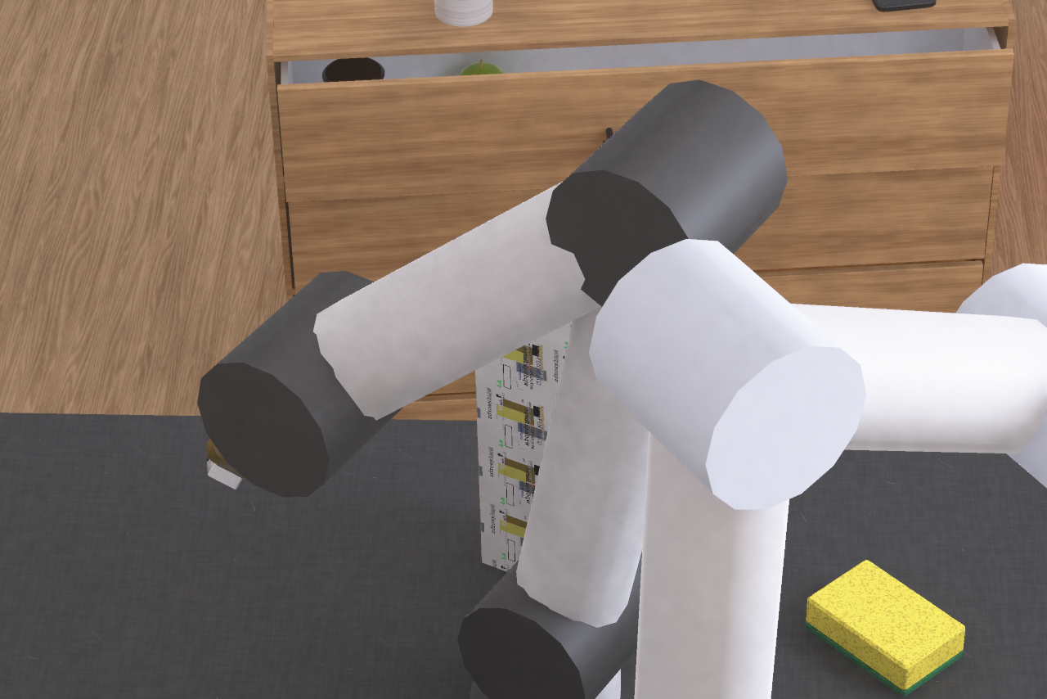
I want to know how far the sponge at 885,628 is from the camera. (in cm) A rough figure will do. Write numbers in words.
two hundred twenty-two centimetres
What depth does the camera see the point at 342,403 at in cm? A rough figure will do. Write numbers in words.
one hundred ninety-one centimetres
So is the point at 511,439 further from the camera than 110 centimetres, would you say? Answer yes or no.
yes
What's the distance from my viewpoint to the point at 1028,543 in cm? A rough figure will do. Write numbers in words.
two hundred thirty-four centimetres
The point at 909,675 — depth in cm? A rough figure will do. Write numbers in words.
two hundred twenty centimetres
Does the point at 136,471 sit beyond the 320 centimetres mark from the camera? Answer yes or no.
no
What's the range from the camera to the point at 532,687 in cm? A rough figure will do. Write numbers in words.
two hundred nine centimetres
